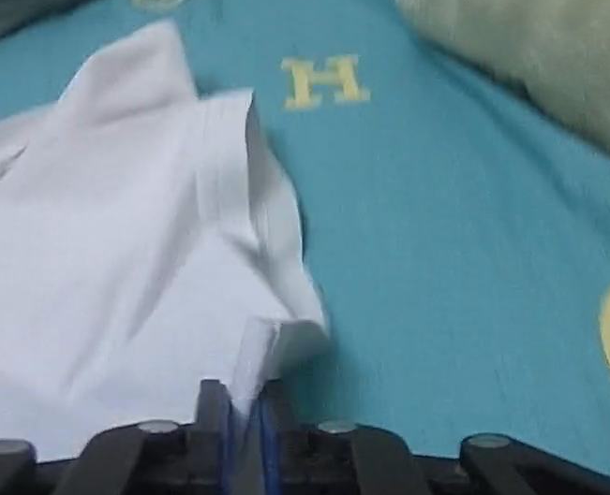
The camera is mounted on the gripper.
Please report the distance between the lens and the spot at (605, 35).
22.6cm.

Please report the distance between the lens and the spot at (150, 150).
27.0cm.

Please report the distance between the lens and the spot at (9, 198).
27.4cm.

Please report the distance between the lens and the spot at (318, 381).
21.1cm.

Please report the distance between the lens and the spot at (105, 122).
28.3cm.

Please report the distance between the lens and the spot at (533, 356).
20.7cm.

